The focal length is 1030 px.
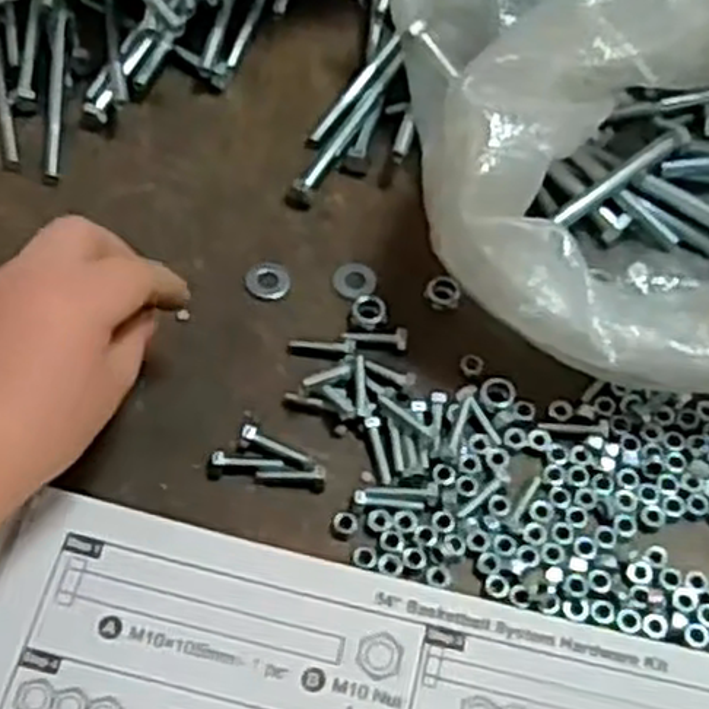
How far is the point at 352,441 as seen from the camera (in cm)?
43.9

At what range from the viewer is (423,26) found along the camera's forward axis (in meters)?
0.498

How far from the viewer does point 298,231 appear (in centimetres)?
49.9

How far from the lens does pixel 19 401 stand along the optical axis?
35.0 centimetres

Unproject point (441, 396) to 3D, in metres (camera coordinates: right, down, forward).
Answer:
(0.037, 0.019, 0.445)

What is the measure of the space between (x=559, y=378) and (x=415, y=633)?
13.3 centimetres

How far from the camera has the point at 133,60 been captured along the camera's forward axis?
1.751 feet

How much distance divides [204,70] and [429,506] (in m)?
0.261

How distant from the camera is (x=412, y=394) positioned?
0.444 meters

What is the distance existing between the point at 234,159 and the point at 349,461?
18.0cm

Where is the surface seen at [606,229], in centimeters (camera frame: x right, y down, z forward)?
(11.8, -5.7, 49.3)

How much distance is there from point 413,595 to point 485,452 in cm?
7.2

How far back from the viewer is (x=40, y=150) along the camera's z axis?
0.516 m

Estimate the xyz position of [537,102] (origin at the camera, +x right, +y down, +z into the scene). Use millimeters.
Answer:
(72, -98, 417)

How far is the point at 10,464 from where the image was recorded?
1.141ft

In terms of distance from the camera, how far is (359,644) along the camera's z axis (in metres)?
0.386
